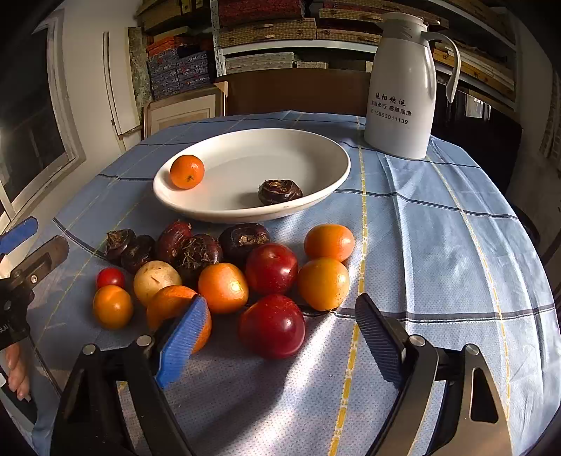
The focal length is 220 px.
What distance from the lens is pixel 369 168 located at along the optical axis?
30.2 cm

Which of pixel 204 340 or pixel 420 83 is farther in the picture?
pixel 420 83

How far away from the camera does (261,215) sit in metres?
0.18

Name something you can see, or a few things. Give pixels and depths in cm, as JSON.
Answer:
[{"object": "red fruit", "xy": [271, 326], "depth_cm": 11.2}]

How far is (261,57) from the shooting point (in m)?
0.88

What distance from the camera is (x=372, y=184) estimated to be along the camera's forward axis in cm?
26.9

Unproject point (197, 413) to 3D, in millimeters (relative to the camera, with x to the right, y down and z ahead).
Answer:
(-54, 110, 95)

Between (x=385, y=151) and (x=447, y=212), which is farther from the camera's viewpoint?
(x=385, y=151)

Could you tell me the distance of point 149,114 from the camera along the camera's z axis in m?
1.07

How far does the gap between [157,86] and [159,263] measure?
1638mm

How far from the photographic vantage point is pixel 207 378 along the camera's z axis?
0.376 ft

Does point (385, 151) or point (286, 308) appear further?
point (385, 151)

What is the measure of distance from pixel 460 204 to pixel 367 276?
0.707 feet

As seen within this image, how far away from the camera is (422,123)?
286 millimetres

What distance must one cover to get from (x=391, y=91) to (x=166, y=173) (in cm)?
38.5

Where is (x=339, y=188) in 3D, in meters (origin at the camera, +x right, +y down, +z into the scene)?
(0.073, -0.064, 0.260)

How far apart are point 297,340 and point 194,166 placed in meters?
0.23

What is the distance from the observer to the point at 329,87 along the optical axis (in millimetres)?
899
